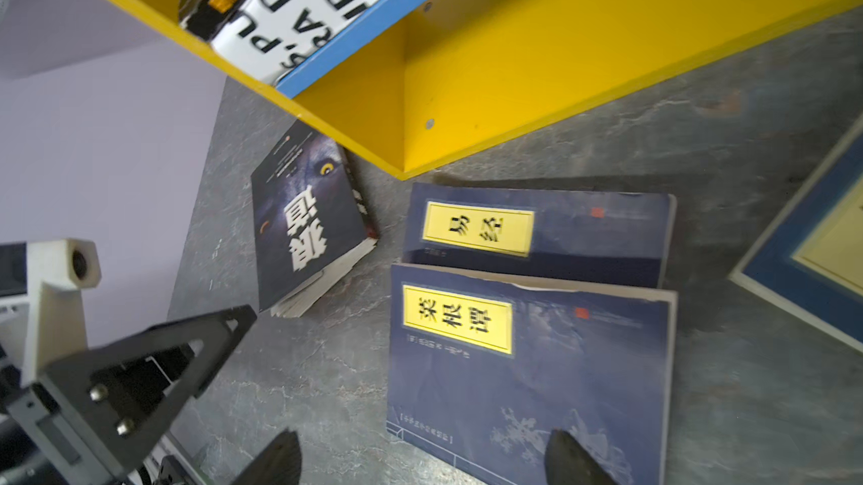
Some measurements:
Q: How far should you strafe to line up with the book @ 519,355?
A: right by 62mm
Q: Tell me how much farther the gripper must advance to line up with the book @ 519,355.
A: 98mm
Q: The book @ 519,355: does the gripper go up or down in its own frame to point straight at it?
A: down
